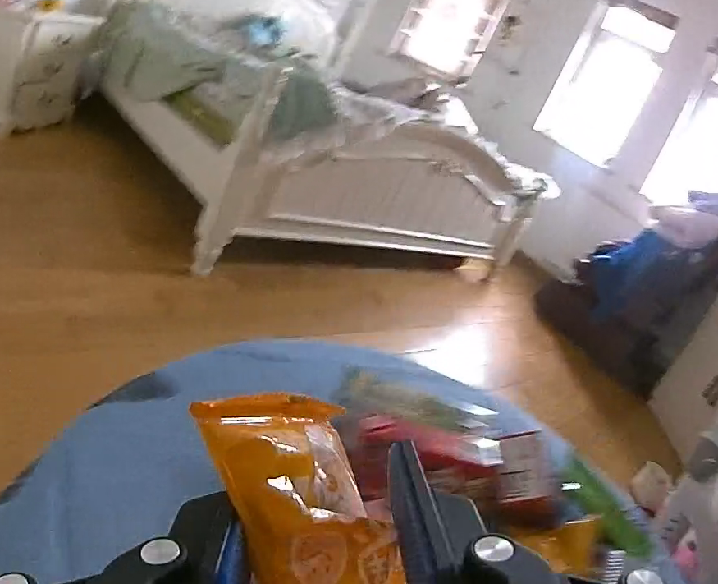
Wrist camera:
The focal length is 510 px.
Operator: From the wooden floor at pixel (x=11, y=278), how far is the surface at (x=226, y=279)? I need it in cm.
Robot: 70.0
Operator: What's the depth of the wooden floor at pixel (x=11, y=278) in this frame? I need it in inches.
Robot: 45.3
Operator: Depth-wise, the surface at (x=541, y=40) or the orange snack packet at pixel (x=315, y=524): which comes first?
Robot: orange snack packet at pixel (x=315, y=524)
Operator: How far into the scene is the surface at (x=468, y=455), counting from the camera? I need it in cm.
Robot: 29.9
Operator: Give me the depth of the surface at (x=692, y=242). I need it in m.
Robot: 2.338
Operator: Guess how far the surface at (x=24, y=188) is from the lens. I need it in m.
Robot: 1.554
